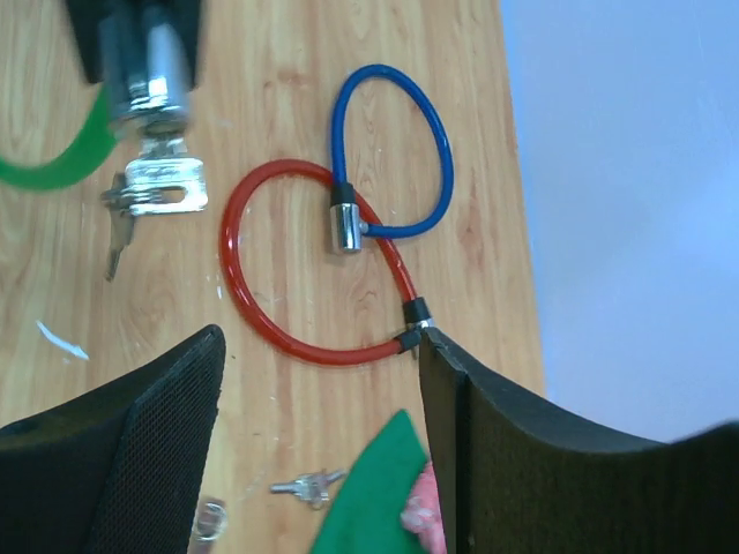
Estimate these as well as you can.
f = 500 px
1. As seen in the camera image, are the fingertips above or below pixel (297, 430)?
Above.
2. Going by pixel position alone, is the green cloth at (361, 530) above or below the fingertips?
Below.
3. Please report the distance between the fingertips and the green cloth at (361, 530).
315mm.
